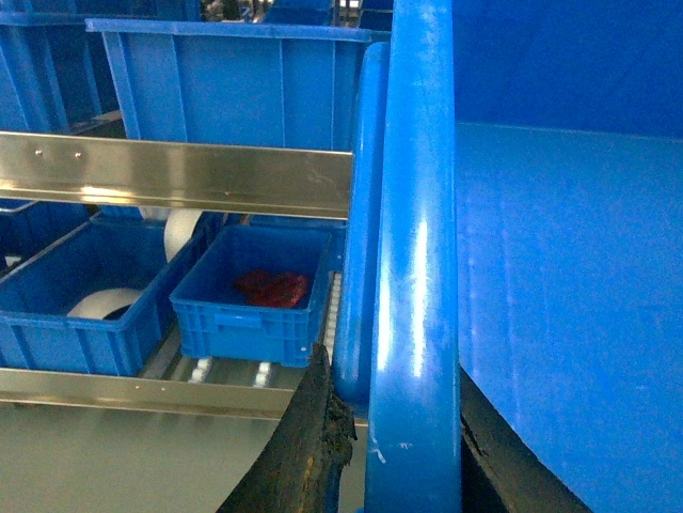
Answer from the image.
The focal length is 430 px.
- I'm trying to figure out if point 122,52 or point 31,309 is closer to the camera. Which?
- Point 122,52
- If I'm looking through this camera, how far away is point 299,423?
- About 3.0 inches
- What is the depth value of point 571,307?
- About 10.0 inches
